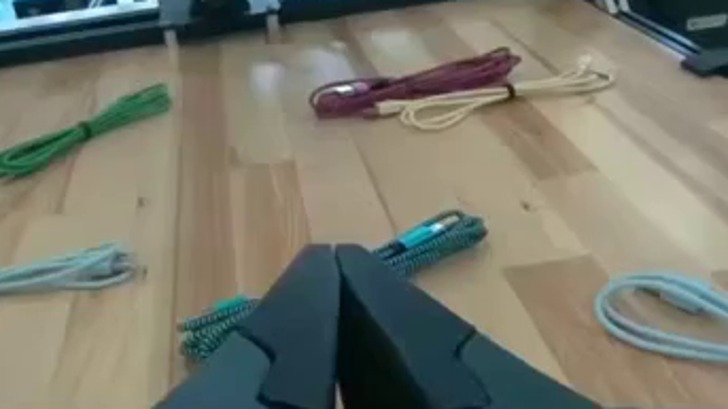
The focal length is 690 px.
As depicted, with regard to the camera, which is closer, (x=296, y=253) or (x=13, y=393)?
(x=13, y=393)

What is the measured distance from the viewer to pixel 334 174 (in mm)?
443

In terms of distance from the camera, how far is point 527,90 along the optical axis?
52.4 centimetres

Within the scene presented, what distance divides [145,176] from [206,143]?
5.7 cm

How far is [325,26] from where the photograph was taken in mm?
696

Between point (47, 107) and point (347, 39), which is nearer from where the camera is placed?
point (47, 107)

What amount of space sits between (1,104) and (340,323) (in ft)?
1.996

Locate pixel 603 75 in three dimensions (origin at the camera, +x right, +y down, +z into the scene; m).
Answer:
(0.179, -0.099, 0.542)

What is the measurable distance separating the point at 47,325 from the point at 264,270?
114 mm

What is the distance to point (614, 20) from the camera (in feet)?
2.129

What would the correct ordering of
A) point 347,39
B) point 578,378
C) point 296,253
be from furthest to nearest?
point 347,39 → point 296,253 → point 578,378

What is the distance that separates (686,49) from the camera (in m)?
0.574

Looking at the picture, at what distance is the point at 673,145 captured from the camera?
45.0 cm

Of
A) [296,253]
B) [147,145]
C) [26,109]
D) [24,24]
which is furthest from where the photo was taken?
[24,24]

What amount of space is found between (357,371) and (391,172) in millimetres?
355

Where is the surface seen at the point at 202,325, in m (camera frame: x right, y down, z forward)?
(-0.074, 0.055, 0.308)

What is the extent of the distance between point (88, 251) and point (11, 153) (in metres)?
0.154

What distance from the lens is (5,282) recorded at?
0.358 meters

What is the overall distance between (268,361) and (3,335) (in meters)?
0.315

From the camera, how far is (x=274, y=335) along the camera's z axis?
0.074 meters

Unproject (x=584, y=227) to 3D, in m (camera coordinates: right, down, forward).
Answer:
(0.114, 0.012, 0.381)

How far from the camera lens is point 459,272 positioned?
1.164 ft

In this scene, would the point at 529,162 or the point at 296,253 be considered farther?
the point at 529,162
